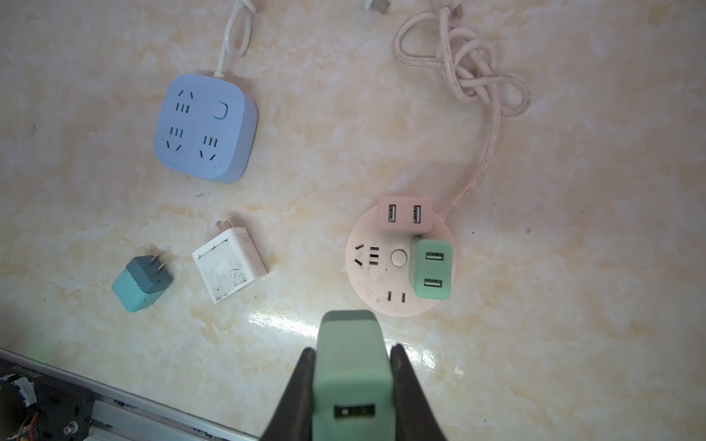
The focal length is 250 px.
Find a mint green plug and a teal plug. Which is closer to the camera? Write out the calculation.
Mint green plug: pixel (354, 382), depth ≈ 7.4 cm
Teal plug: pixel (432, 251), depth ≈ 17.9 cm
Depths: 7.4 < 17.9
Closer: mint green plug
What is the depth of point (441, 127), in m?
0.253
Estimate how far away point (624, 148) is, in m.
0.227
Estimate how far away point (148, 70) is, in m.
0.308
